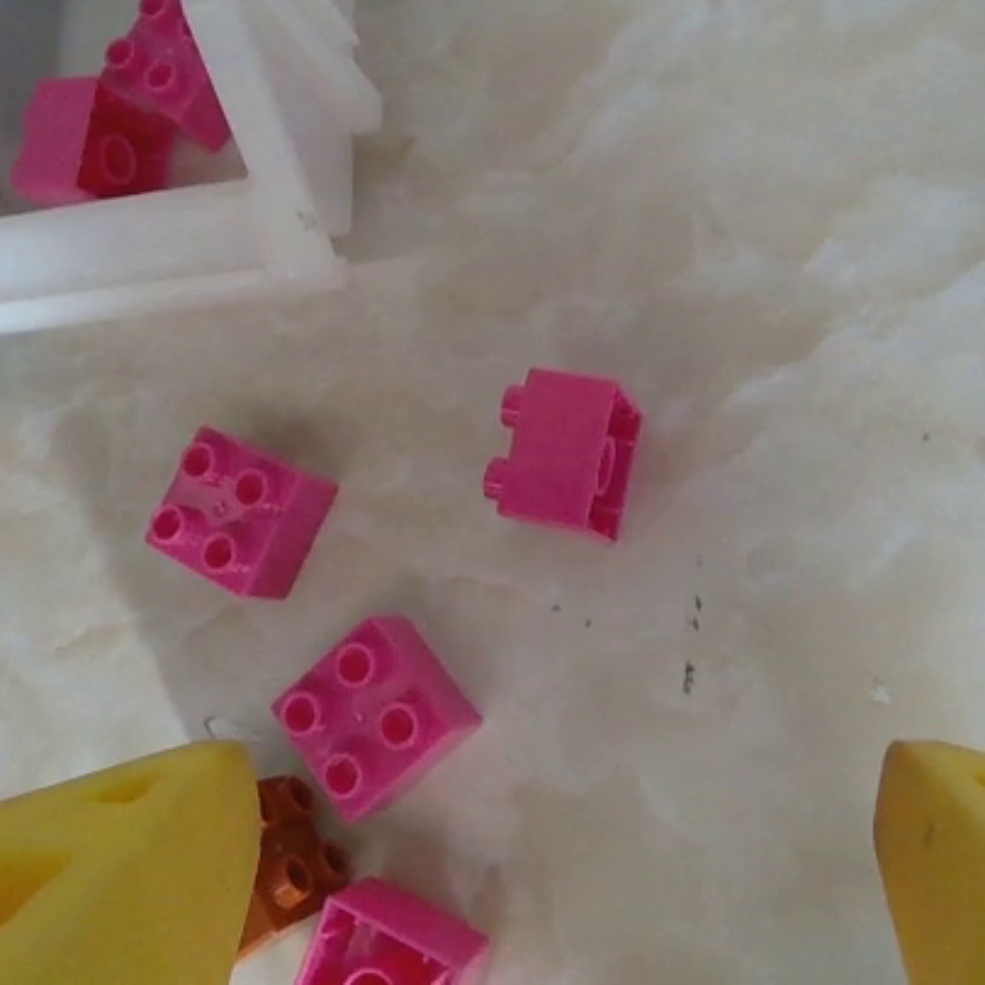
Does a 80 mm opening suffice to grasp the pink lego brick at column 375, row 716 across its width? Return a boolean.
true
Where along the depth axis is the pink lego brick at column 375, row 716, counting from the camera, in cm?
20.4 cm
